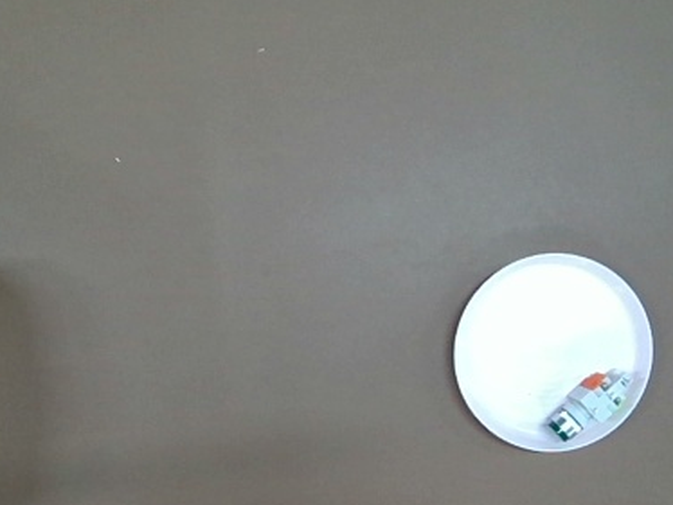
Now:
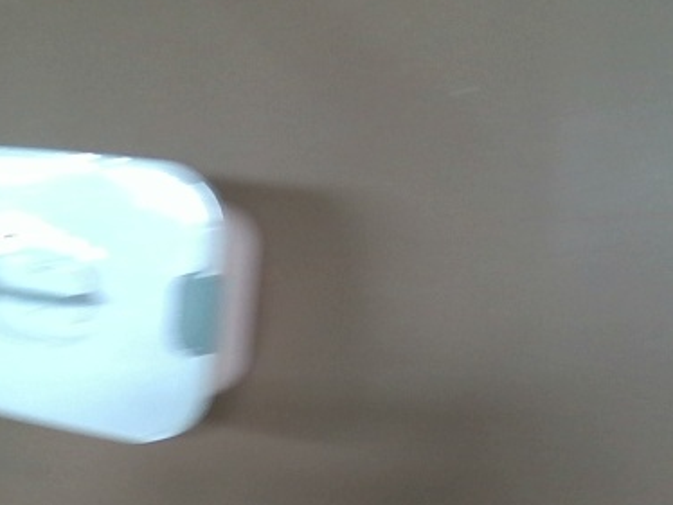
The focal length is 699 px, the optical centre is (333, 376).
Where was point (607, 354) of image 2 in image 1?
[289, 395]
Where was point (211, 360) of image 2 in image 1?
out of view
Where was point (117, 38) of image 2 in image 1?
out of view
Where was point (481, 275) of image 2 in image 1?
[161, 334]
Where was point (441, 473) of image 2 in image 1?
out of view
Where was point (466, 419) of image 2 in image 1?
[170, 476]
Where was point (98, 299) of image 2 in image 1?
out of view
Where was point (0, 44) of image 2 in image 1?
out of view
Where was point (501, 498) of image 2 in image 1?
out of view
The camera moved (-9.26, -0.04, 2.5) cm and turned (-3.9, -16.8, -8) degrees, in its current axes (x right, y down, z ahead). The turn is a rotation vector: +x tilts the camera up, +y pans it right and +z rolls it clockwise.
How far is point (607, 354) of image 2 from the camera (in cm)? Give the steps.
Match in image 1: (289, 395)
Lens distortion: small
Corrected for the turn = (289, 395) rotated by (3.9, 16.8, 8) degrees = (497, 355)
Parallax in x = 497 - 607 = -110 px
Pixels from centre = 497 - 333 = 164 px
Depth = (focal length * move right - pixels from centre * move ahead) / parallax = (699 * (-9.26) - 164 * 2.5) / (-110) = (-6472.74 - 410) / (-110) = -6882.74 / (-110) = 62.6 cm
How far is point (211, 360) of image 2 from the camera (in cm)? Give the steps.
Match in image 1: out of view, so can't triangulate
Depth by eye: about 58.7 cm
